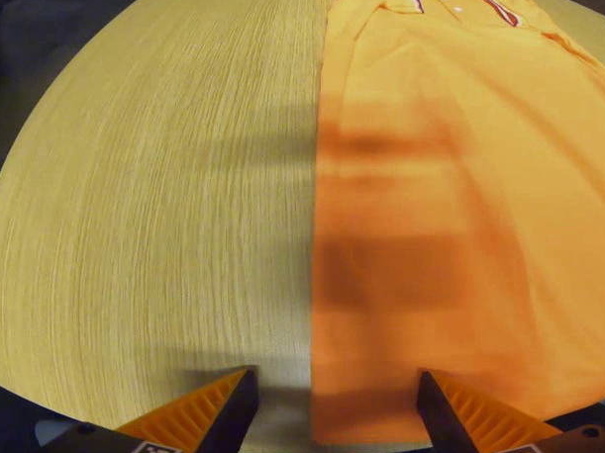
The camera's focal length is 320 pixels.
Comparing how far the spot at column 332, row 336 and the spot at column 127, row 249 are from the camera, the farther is the spot at column 127, row 249.
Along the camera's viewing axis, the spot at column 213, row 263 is 7 inches out.
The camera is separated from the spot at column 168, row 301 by 6 inches.
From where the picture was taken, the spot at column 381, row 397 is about 5 inches away.
